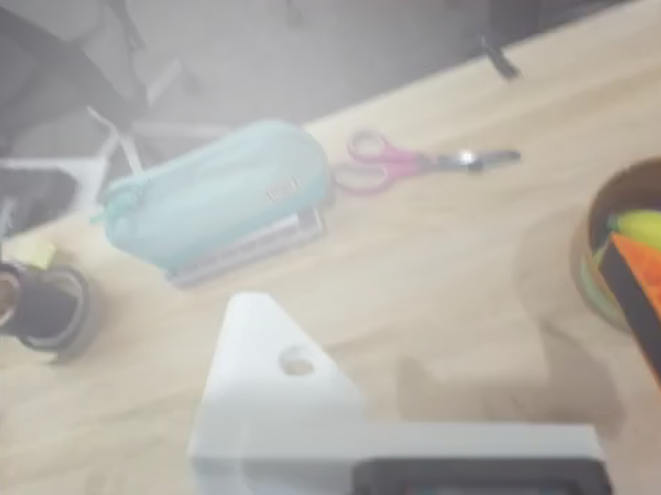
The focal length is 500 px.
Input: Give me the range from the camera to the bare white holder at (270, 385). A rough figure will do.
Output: 12 centimeters
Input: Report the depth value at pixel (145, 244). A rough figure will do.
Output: 57 centimeters
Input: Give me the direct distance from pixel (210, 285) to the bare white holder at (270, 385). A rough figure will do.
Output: 52 centimeters
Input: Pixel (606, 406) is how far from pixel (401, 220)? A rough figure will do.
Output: 28 centimeters
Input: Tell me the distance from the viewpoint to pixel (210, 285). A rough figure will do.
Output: 63 centimeters
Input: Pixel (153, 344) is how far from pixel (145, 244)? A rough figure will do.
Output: 13 centimeters
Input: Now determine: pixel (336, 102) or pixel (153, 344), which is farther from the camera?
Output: pixel (336, 102)
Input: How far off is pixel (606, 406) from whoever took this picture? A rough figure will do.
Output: 44 centimeters
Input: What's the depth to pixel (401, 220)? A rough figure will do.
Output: 59 centimeters
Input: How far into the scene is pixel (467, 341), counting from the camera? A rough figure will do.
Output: 50 centimeters
